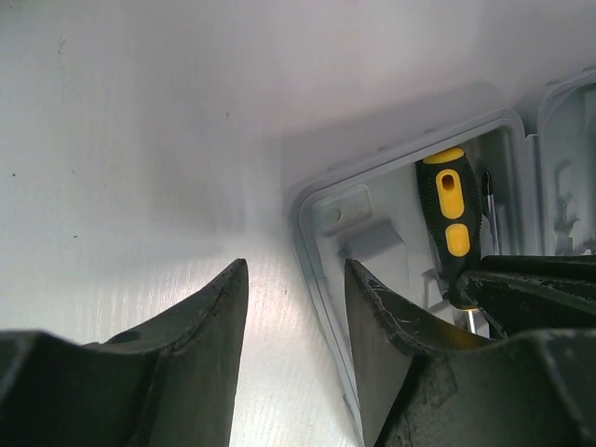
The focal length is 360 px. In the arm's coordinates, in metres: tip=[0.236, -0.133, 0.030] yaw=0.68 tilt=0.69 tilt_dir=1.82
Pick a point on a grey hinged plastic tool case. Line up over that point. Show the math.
Grey hinged plastic tool case: at (358, 211)
Where the gripper would land: (280, 252)
Error right in the picture ≈ 0.037 m
Error up in the picture ≈ 0.017 m
Picture right, in the arm's axes = (cos(yaw), sin(yaw)) = (cos(0.68), sin(0.68)) = (0.778, 0.629)
Picture up, in the arm's axes = (-sin(yaw), cos(yaw)) = (-0.629, 0.778)
Move = error right * picture right + error up * picture up = 0.037 * (0.778, 0.629) + 0.017 * (-0.629, 0.778) = (0.018, 0.036) m
Goal = tip + move = (0.236, -0.133) + (0.018, 0.036) = (0.254, -0.097) m
Length of the move = sqrt(0.018^2 + 0.036^2) = 0.040 m
Already lined up (within 0.02 m)? 0.040 >= 0.02, so no
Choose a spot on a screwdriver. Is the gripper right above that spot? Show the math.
Screwdriver: at (448, 188)
Where the gripper would land: (280, 252)
Error right in the picture ≈ 0.072 m
Error up in the picture ≈ 0.030 m
Picture right, in the arm's axes = (cos(yaw), sin(yaw)) = (cos(0.68), sin(0.68)) = (0.778, 0.629)
Picture up, in the arm's axes = (-sin(yaw), cos(yaw)) = (-0.629, 0.778)
Move = error right * picture right + error up * picture up = 0.072 * (0.778, 0.629) + 0.030 * (-0.629, 0.778) = (0.037, 0.069) m
Goal = tip + move = (0.236, -0.133) + (0.037, 0.069) = (0.273, -0.064) m
Length of the move = sqrt(0.037^2 + 0.069^2) = 0.078 m
Lined up (within 0.02 m)? 0.078 >= 0.02, so no
